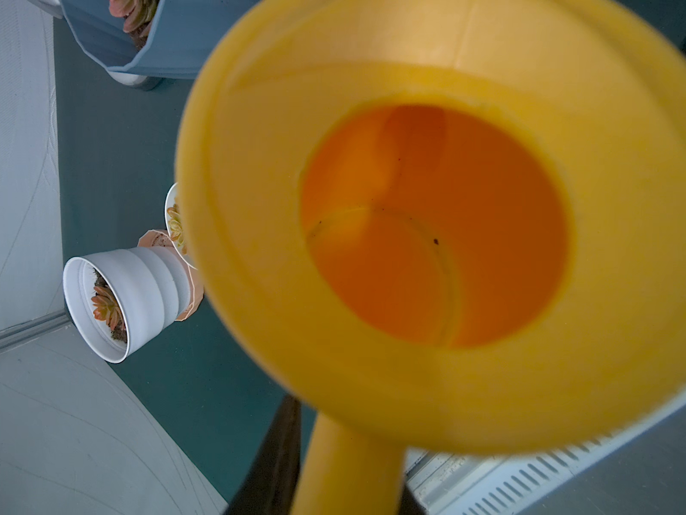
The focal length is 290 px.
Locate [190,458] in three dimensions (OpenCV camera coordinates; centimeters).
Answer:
(-31.6, 38.8, 58.3)

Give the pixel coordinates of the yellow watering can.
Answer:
(444, 231)

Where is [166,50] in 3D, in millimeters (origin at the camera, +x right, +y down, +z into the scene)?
(-117, -128, 179)

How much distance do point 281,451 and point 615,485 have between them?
1.056ft

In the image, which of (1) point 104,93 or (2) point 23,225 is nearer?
(1) point 104,93

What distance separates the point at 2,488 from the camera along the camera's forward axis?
47.0cm

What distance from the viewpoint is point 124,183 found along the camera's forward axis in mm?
439

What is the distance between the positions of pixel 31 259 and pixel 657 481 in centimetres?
97.3

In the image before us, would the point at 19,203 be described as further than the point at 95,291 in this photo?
Yes

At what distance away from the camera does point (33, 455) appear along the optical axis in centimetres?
51.3

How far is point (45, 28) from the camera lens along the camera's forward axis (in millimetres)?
410

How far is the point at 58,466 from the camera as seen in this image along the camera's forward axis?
0.517 meters

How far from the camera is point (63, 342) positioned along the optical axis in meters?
0.676

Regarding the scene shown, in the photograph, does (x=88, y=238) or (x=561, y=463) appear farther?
(x=88, y=238)

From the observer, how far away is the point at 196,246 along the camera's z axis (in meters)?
0.059

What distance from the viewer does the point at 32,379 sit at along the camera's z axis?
1.954 ft

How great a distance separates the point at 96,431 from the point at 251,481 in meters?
0.770

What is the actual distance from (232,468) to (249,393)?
0.187 m
